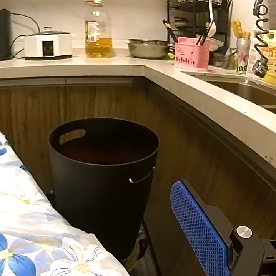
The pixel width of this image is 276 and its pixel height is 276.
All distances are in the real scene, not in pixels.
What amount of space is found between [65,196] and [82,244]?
13.6 centimetres

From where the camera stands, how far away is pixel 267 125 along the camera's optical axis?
0.341 meters

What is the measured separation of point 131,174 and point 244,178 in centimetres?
23.1

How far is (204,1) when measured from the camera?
3.596 ft

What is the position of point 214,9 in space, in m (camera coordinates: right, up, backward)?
(0.473, 0.687, -1.127)

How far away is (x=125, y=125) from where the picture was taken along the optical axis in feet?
1.871

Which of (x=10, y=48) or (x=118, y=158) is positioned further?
(x=10, y=48)

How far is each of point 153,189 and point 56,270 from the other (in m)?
0.752

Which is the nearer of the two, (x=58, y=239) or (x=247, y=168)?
(x=58, y=239)

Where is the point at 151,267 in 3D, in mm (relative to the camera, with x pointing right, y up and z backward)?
(90, -569, -927)

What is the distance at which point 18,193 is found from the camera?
392mm

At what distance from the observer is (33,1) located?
1.190 meters

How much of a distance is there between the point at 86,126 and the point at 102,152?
0.082m

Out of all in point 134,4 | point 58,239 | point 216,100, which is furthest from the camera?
point 134,4

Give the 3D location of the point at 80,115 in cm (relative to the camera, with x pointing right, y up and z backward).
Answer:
(-25.4, 10.0, -101.9)

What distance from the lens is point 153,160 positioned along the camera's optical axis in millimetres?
433

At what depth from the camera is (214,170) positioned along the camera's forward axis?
1.772ft

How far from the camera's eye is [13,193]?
0.387 metres

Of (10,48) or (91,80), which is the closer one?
(91,80)

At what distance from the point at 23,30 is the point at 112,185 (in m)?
1.320

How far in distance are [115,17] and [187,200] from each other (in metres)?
1.519

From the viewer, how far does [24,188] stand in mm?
410

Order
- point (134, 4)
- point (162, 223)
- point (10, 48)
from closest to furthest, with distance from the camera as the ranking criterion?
point (162, 223) < point (10, 48) < point (134, 4)
